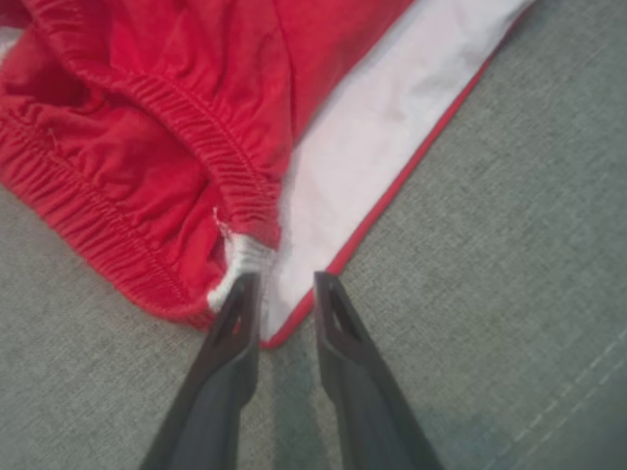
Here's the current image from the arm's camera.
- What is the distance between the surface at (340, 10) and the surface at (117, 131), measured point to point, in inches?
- My estimate is 3.1 inches.
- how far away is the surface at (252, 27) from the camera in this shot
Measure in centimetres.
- I'd estimate 11.9 centimetres.
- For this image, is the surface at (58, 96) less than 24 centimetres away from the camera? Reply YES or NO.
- YES
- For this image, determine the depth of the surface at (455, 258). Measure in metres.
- Close to 0.125 metres.
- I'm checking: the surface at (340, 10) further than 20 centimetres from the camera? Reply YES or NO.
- NO
